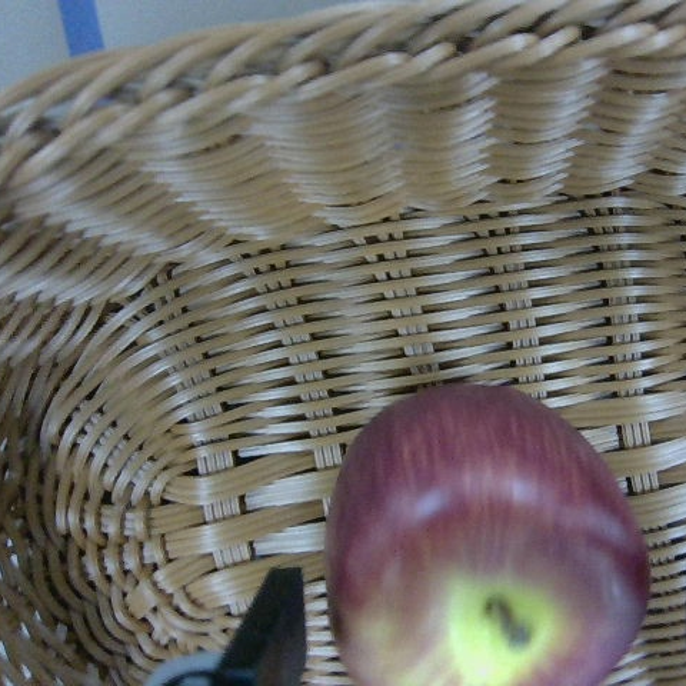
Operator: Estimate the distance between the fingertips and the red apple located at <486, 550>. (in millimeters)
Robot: 31
